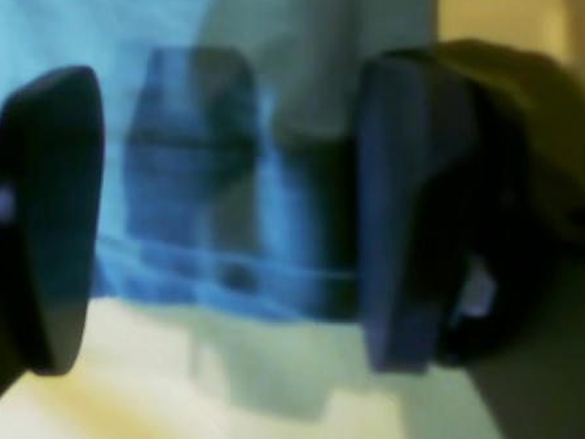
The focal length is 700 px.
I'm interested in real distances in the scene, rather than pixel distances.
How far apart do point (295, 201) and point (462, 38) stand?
0.04 meters

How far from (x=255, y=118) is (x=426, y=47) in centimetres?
3.3

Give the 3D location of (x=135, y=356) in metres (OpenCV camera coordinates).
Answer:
(-0.036, 0.030, 0.161)

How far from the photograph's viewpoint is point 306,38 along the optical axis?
0.400ft

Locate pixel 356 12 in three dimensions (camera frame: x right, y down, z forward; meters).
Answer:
(0.011, -0.036, 0.119)

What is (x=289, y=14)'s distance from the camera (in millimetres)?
121

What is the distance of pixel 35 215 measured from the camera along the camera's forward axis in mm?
87

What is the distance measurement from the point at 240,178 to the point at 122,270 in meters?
0.04

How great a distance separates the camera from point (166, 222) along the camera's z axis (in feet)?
0.48

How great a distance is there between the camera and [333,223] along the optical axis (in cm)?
13.3

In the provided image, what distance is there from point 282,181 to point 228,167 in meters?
0.01

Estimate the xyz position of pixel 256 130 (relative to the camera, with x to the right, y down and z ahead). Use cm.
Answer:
(-0.7, -1.7, 13.0)

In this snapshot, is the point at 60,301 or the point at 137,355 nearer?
the point at 60,301

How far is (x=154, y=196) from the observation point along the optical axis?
14.3cm

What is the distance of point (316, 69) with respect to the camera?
123mm

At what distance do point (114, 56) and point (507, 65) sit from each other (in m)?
0.07

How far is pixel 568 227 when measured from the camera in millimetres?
80

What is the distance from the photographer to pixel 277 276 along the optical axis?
14.1 cm

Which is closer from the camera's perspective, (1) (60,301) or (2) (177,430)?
(1) (60,301)
